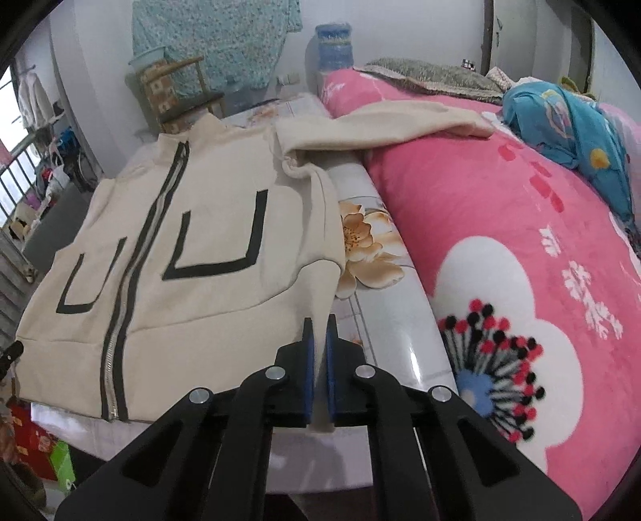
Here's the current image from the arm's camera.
the surface at [246, 126] depth estimate (centimetres):
50
d(the surface at [183, 216], the surface at [451, 143]) (centimetres):
39
far object the surface at [183, 216] vs the surface at [148, 118]:
surface at [148, 118]
depth reading for the surface at [451, 143] (centimetres):
30
the surface at [467, 284] distance from viewpoint (centimetres):
18
which nearer the surface at [267, 225] or the surface at [318, 84]:
surface at [267, 225]
line length the surface at [246, 126] to the surface at [267, 225] (centimetres):
40
